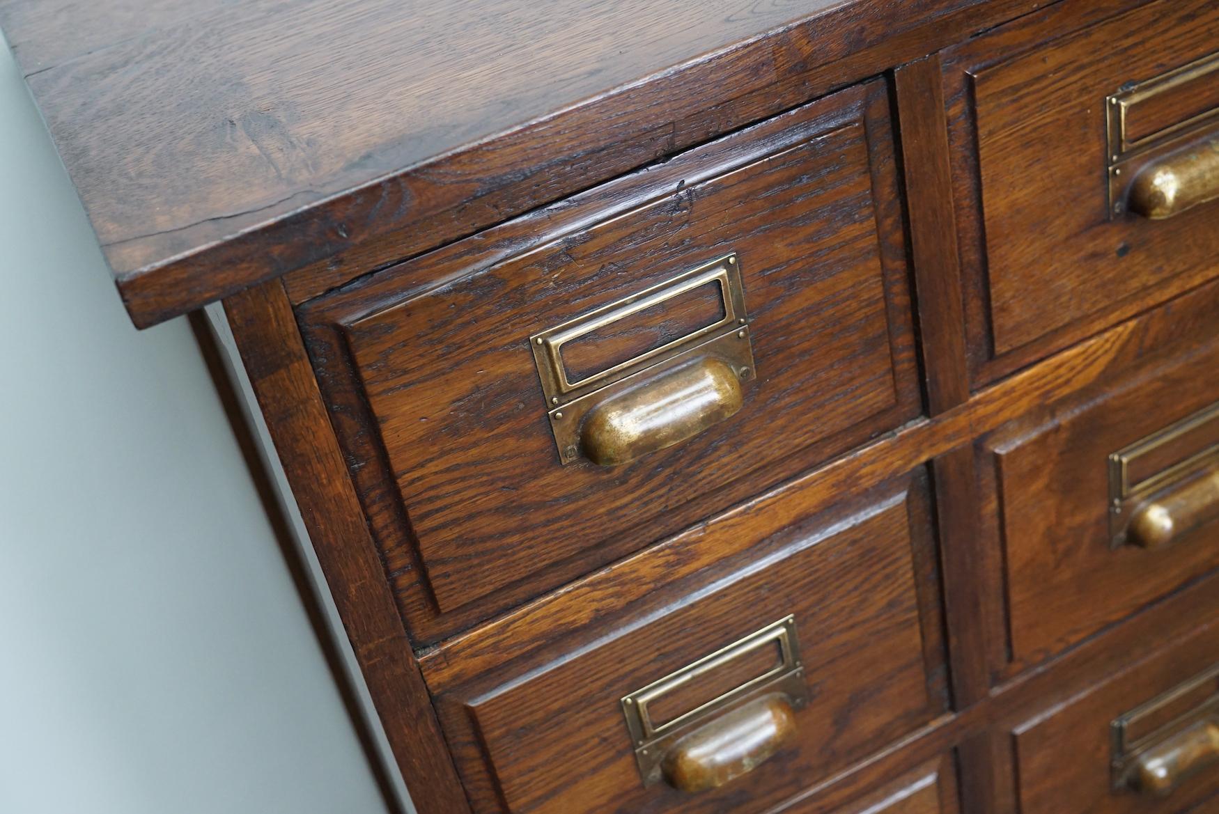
The brass cup handle seen at (661, 412) is how far from the brass label holder seen at (648, 361)?
Options: 4 centimetres | 2 centimetres
2 centimetres
How far is the brass cup handle seen at (661, 412) from where the picture was taken?
Options: 71 centimetres | 37 centimetres
71 centimetres
Can you see whether the brass label holder seen at (648, 361) or the spot at pixel (86, 388) is farther from the camera?
Options: the spot at pixel (86, 388) | the brass label holder seen at (648, 361)
the spot at pixel (86, 388)
The spot at pixel (5, 525) to the spot at pixel (306, 150), how far?
Options: 17 centimetres | 32 centimetres
32 centimetres
Assess if the spot at pixel (674, 473) is at a larger distance from the camera than the spot at pixel (5, 525).
Options: Yes | No
No
What is the direct line distance between the spot at pixel (674, 473) and the spot at pixel (86, 388)?
Options: 15 centimetres | 32 centimetres
32 centimetres
